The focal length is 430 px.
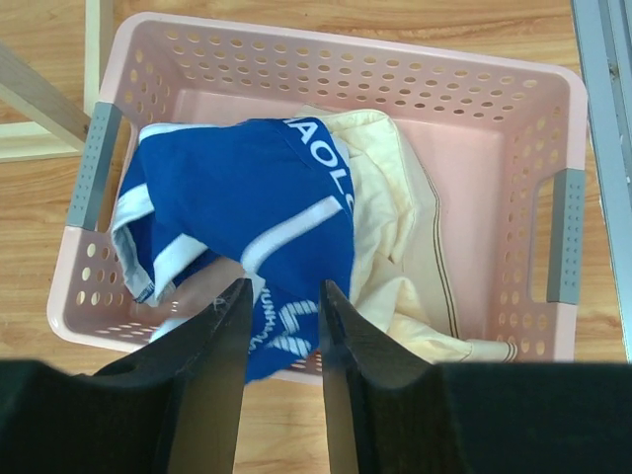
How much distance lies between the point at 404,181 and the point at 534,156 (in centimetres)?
8.9

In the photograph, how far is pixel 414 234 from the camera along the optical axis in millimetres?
309

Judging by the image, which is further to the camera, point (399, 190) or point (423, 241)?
point (423, 241)

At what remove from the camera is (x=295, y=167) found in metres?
0.252

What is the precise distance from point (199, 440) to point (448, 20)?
384 millimetres

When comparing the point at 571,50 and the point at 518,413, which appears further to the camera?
the point at 571,50

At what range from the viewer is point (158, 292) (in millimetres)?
281

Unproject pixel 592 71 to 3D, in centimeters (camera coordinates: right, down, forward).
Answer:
(23.8, -14.3, 36.9)

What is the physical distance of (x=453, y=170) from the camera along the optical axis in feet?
1.103

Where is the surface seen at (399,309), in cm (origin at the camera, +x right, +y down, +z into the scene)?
(5.3, 4.6, 27.2)

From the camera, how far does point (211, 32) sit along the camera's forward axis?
0.270 metres

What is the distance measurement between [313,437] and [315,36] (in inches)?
10.78

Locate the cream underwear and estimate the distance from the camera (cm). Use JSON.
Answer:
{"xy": [401, 227], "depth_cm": 29.8}

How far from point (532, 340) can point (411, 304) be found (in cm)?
7.3

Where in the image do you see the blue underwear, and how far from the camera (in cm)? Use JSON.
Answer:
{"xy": [243, 188], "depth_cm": 23.8}

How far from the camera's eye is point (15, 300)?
31.8cm

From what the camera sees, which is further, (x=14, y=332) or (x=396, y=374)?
(x=14, y=332)

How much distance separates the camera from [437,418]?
32 millimetres

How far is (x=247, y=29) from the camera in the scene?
264 millimetres
